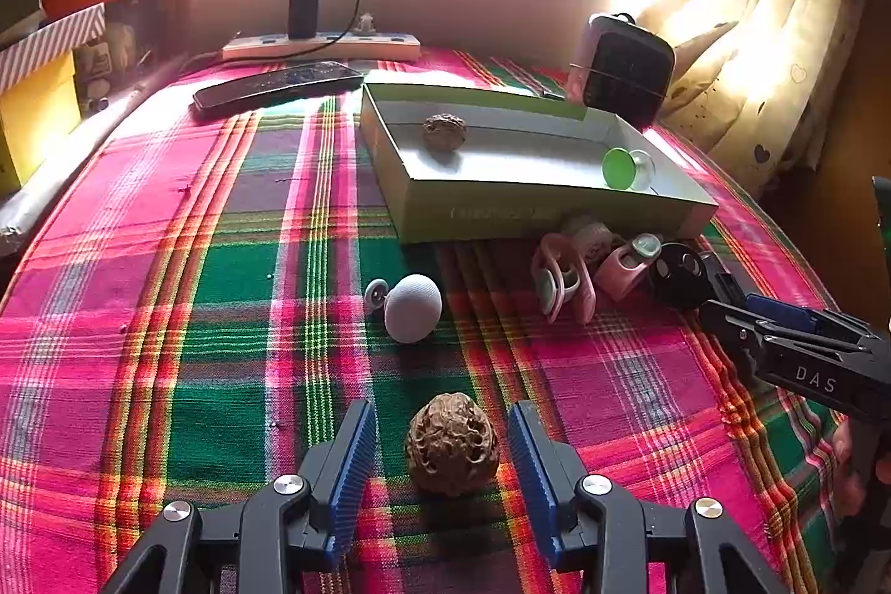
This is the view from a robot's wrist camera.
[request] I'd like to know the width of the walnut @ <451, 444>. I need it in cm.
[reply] Around 2.6 cm, I'd say.
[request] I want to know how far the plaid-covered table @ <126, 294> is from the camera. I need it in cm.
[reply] It's roughly 13.5 cm from the lens.
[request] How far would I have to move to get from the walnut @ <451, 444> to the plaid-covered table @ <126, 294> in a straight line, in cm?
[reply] It comes to 15.9 cm.
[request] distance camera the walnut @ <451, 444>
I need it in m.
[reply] Looks like 0.099 m.
